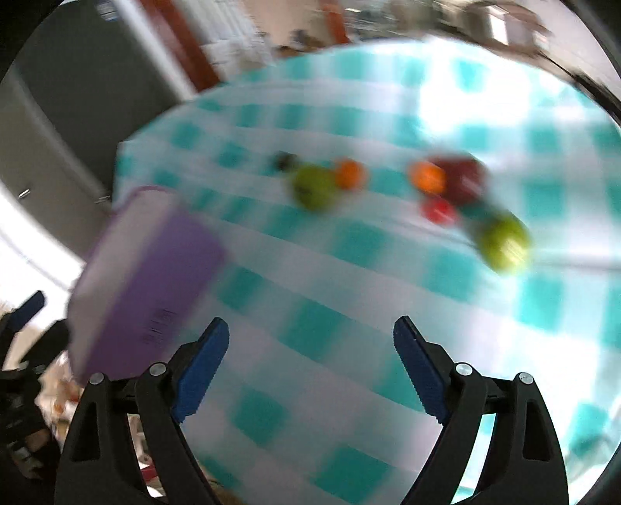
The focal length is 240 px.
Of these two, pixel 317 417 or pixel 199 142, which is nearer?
pixel 317 417

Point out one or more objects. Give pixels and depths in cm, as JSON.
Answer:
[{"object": "box", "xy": [148, 280], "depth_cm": 21.9}, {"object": "small dark fruit", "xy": [285, 160], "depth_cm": 38.1}]

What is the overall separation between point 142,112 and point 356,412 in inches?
44.35

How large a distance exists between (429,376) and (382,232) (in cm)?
21.7

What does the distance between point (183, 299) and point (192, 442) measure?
0.595 ft

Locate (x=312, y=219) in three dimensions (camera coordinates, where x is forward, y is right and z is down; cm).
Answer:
(31.3, 0.2, -5.2)

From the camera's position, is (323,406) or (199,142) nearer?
(323,406)

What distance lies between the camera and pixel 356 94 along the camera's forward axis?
33.5 cm

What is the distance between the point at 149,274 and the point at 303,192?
20.5 cm

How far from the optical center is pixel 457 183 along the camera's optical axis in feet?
0.754

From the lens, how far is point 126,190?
1.207ft

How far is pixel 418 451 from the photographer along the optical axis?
0.458 ft

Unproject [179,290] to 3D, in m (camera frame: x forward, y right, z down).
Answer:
(0.261, -0.161, 0.038)

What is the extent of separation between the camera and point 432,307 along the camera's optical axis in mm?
208

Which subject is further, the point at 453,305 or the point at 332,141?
the point at 332,141

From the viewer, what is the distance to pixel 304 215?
0.321 m

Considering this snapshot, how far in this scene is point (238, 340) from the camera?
250 millimetres

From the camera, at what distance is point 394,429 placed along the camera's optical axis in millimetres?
159
